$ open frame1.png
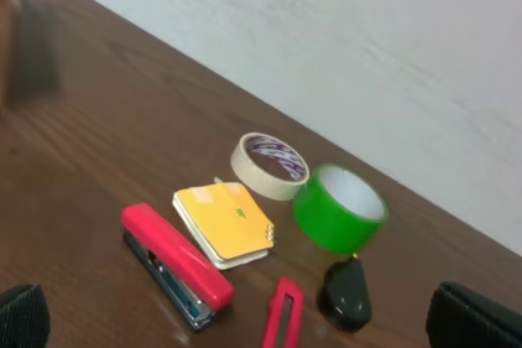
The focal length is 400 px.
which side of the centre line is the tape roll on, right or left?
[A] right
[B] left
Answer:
[A] right
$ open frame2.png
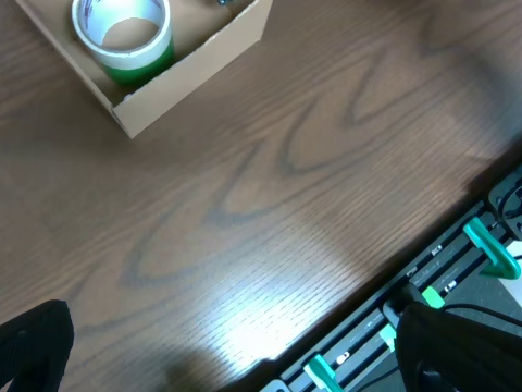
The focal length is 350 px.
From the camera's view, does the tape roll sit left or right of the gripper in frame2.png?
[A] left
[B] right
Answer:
[A] left
